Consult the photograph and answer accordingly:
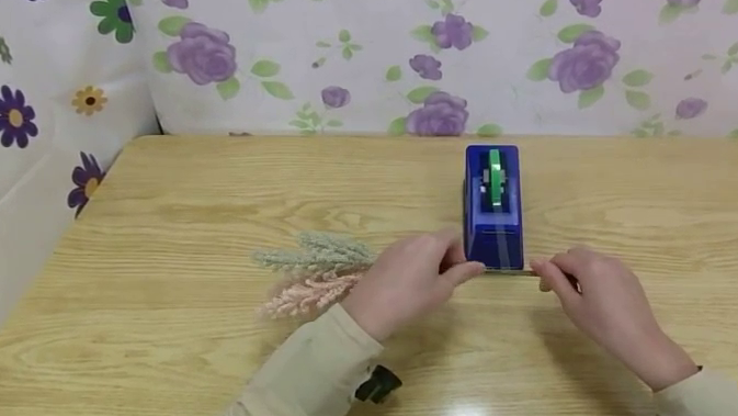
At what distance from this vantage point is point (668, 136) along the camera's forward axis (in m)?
0.693

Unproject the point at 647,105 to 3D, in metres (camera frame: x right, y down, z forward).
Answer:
(0.364, -0.149, 0.666)

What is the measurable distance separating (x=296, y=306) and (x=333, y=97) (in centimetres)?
34.8

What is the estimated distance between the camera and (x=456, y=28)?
2.042 feet

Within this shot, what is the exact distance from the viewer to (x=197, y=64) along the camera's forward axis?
68.2cm

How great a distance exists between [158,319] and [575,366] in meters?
0.402

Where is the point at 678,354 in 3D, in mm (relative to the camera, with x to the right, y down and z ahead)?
(229, 121, 372)

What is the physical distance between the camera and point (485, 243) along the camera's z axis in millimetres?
510

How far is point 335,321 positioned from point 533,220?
1.034 ft

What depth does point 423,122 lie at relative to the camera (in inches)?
28.34

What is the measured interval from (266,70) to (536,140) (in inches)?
14.09

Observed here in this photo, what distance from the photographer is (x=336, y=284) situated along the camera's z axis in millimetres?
466

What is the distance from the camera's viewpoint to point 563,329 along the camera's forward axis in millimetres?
496

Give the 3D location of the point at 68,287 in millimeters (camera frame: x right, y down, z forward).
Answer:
(-302, 90, 593)

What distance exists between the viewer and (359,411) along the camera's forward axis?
1.530 ft

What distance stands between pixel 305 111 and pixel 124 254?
283 mm

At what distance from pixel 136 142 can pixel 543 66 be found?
549mm

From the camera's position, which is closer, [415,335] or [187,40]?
[415,335]

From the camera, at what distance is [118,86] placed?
0.700 meters
